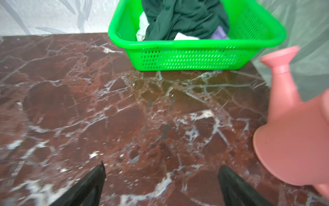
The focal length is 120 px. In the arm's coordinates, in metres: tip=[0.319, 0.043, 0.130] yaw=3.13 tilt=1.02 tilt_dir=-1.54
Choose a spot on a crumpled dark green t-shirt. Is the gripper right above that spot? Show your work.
Crumpled dark green t-shirt: at (183, 16)
Spot straight below the gripper: (163, 174)
Error right in the picture ~ 0.054 m
Error up in the picture ~ 0.283 m
Picture right, in the arm's axes = (cos(yaw), sin(yaw)) = (cos(3.13), sin(3.13)) = (-1.000, 0.012)
Picture up, in the arm's axes = (-sin(yaw), cos(yaw)) = (-0.012, -1.000)
Move = error right * picture right + error up * picture up = 0.054 * (-1.000, 0.012) + 0.283 * (-0.012, -1.000) = (-0.057, -0.282) m
New position = tip + move = (0.319, 0.043) + (-0.057, -0.282) = (0.262, -0.239) m
Length of the move = sqrt((-0.057)**2 + (-0.282)**2) = 0.288 m
Lined up (within 0.02 m)? 0.288 >= 0.02, so no
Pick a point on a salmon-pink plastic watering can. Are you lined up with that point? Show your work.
Salmon-pink plastic watering can: at (291, 142)
Spot straight below the gripper: (163, 174)
Error right in the picture ~ 0.185 m
Error up in the picture ~ 0.034 m
Picture right, in the arm's axes = (cos(yaw), sin(yaw)) = (cos(3.13), sin(3.13)) = (-1.000, 0.012)
Picture up, in the arm's axes = (-sin(yaw), cos(yaw)) = (-0.012, -1.000)
Move = error right * picture right + error up * picture up = 0.185 * (-1.000, 0.012) + 0.034 * (-0.012, -1.000) = (-0.185, -0.032) m
New position = tip + move = (0.319, 0.043) + (-0.185, -0.032) = (0.134, 0.011) m
Length of the move = sqrt((-0.185)**2 + (-0.032)**2) = 0.188 m
Lined up (within 0.02 m)? 0.188 >= 0.02, so no
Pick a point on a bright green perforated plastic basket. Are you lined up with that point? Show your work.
Bright green perforated plastic basket: at (195, 44)
Spot straight below the gripper: (163, 174)
Error right in the picture ~ 0.069 m
Error up in the picture ~ 0.198 m
Picture right, in the arm's axes = (cos(yaw), sin(yaw)) = (cos(3.13), sin(3.13)) = (-1.000, 0.012)
Picture up, in the arm's axes = (-sin(yaw), cos(yaw)) = (-0.012, -1.000)
Move = error right * picture right + error up * picture up = 0.069 * (-1.000, 0.012) + 0.198 * (-0.012, -1.000) = (-0.071, -0.197) m
New position = tip + move = (0.319, 0.043) + (-0.071, -0.197) = (0.248, -0.154) m
Length of the move = sqrt((-0.071)**2 + (-0.197)**2) = 0.209 m
Lined up (within 0.02 m)? 0.209 >= 0.02, so no
